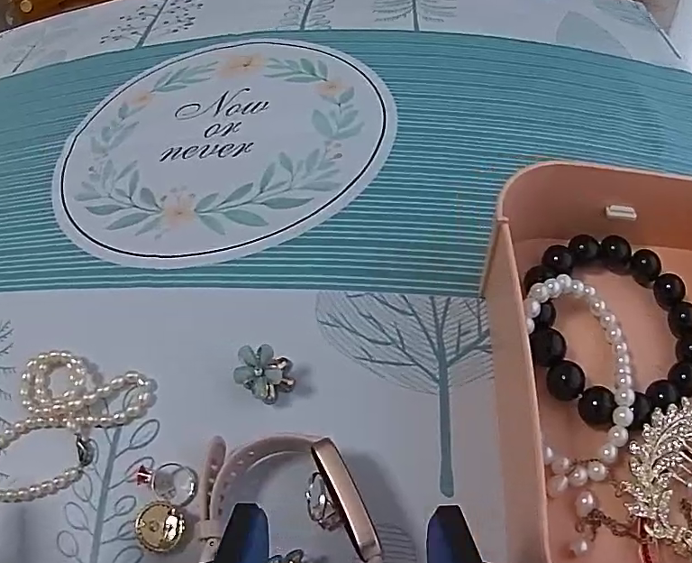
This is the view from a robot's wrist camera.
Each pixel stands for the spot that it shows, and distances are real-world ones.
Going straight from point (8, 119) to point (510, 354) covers 39 cm.
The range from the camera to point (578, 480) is 17 cm.
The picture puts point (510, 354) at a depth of 18 cm.
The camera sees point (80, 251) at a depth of 26 cm.
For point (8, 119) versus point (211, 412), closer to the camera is point (211, 412).
